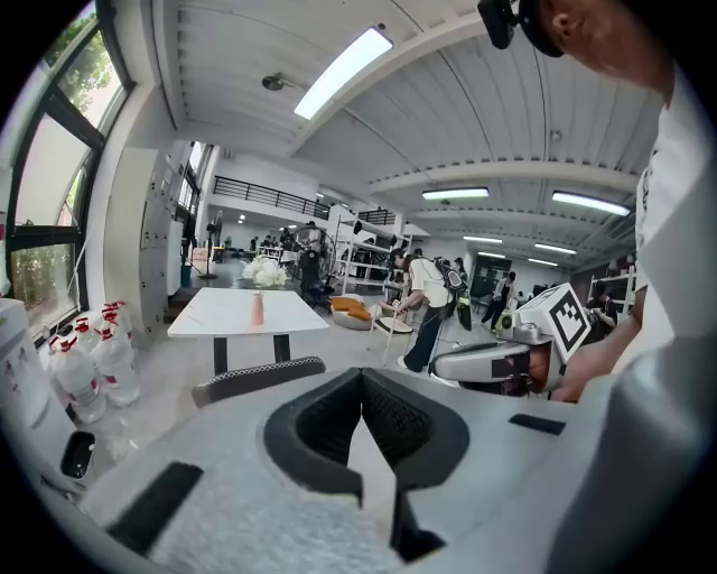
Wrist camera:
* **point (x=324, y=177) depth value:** 308.8 cm
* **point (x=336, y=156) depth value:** 261.7 cm
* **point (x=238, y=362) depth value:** 131.1 cm
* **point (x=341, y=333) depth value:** 243.0 cm
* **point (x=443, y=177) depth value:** 234.1 cm
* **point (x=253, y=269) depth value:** 56.3 cm
